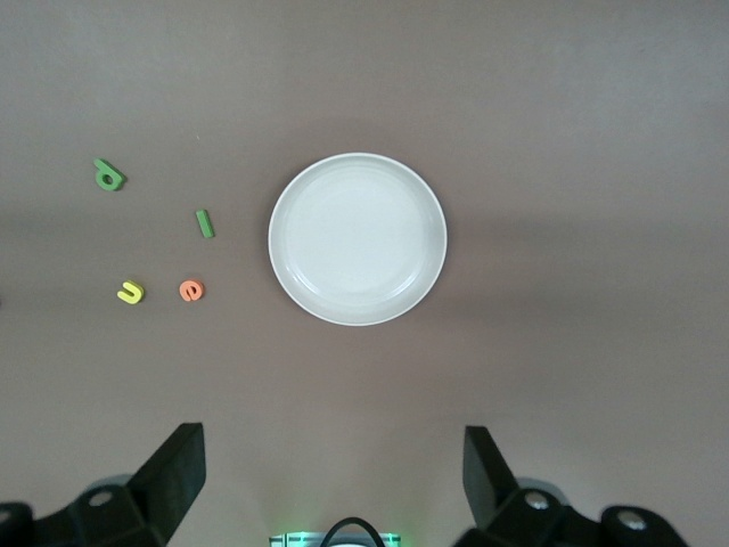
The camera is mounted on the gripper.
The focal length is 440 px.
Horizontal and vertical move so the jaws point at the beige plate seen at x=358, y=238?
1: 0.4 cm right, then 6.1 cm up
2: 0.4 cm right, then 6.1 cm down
1
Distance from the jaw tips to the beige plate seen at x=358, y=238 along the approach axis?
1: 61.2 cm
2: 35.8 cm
2
